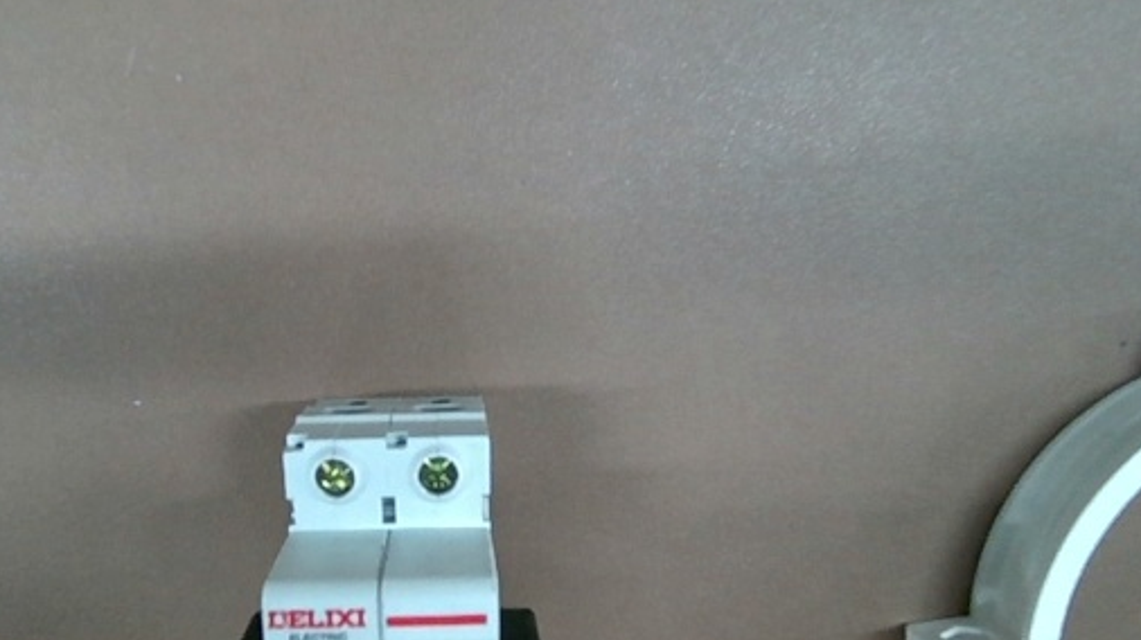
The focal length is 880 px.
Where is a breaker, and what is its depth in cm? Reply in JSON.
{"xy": [382, 593], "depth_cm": 13.3}
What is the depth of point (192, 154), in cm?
18.1
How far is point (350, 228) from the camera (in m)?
0.183
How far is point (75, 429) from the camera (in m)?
0.190
